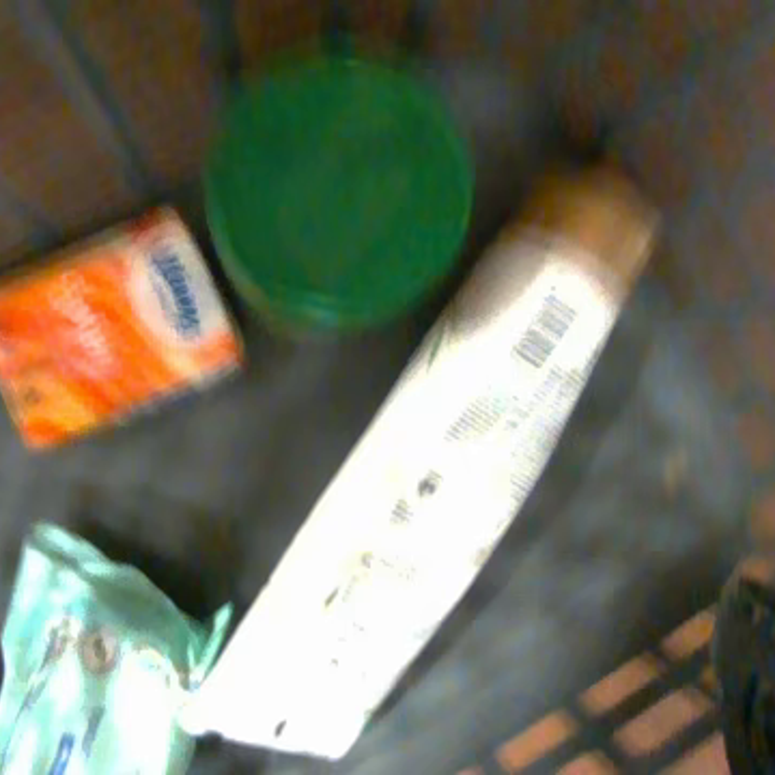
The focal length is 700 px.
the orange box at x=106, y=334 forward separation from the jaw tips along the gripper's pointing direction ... 132 mm
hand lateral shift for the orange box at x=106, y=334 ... left: 72 mm
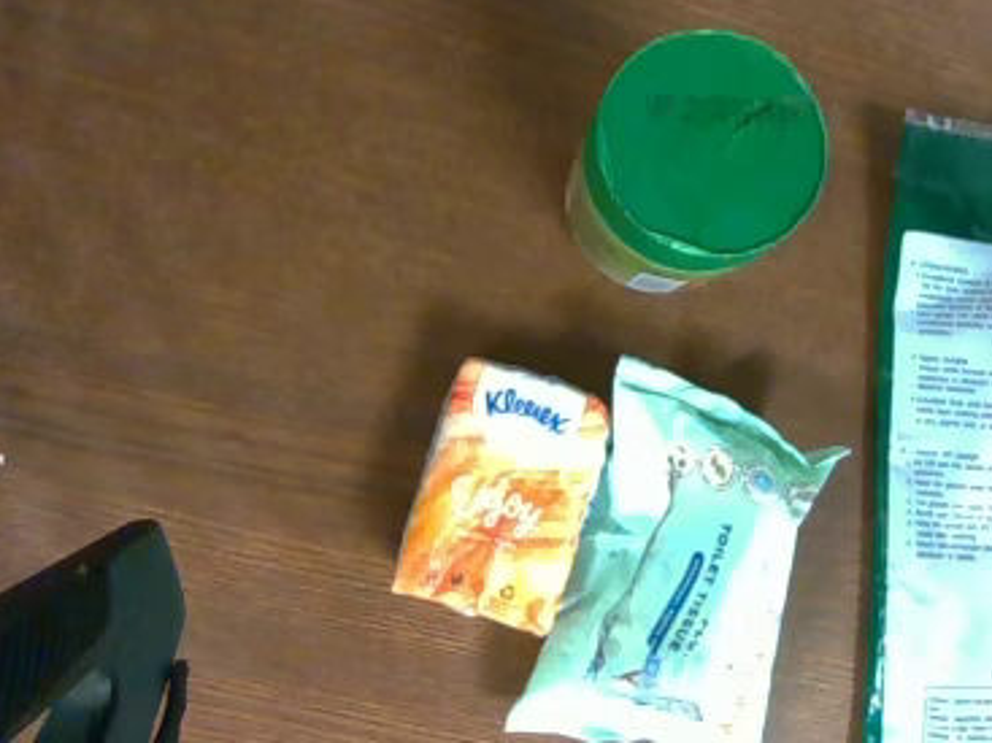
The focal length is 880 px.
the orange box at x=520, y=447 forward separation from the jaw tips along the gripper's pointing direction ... 151 mm
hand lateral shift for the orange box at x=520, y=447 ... left: 33 mm
